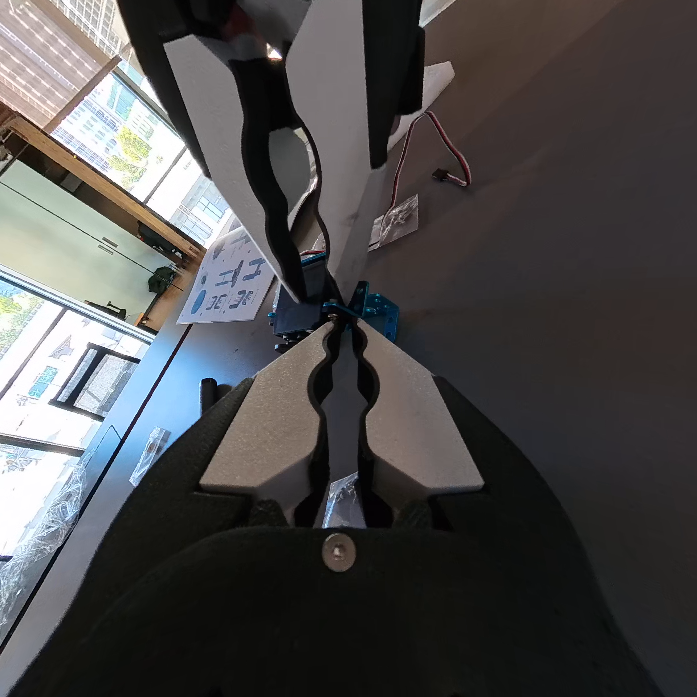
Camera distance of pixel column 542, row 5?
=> approx. 25.6 cm
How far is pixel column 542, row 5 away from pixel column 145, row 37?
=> approx. 34.7 cm
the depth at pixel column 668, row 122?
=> approx. 14.0 cm
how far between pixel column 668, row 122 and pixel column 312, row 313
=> approx. 19.4 cm
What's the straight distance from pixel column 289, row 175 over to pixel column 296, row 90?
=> approx. 5.3 cm
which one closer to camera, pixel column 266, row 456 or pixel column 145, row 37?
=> pixel column 266, row 456
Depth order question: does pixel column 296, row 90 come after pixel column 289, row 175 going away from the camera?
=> no
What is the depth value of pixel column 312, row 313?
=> approx. 15.5 cm
